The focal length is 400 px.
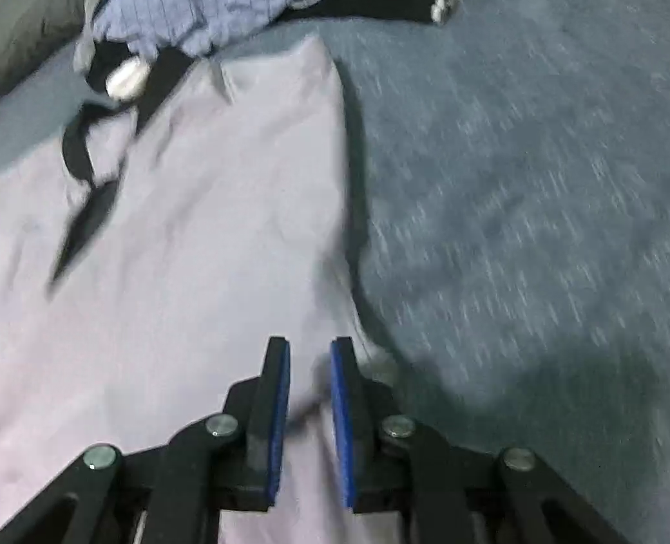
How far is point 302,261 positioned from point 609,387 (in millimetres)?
159

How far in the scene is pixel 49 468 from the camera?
6.89 inches

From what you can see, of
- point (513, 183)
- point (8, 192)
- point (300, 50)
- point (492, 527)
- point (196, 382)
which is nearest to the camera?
point (492, 527)

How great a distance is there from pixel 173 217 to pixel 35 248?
18.4 cm

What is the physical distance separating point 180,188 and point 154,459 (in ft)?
0.61

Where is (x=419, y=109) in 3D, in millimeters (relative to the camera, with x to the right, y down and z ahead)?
(59, -109, 250)

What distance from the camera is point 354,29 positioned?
313mm

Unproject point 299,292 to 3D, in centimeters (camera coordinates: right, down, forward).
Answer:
(-1.6, 0.9, 17.7)

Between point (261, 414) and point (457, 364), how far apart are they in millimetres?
118

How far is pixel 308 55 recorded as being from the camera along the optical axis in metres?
0.24

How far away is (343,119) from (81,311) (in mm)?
204

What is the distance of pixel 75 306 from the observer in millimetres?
216

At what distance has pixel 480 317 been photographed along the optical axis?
0.18 m

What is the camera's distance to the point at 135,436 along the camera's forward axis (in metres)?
0.17

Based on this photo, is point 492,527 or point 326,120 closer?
point 492,527

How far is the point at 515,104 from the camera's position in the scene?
0.23m

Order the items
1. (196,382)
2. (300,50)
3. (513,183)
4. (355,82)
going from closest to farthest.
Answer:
1. (196,382)
2. (513,183)
3. (300,50)
4. (355,82)

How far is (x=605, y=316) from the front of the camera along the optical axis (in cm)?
16.0

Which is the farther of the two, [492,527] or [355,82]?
[355,82]

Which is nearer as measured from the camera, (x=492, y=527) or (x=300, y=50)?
(x=492, y=527)

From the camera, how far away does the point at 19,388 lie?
0.684 ft

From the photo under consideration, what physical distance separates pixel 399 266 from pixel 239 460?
14.6cm

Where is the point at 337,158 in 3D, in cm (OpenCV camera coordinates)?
(0.2, -6.1, 20.8)
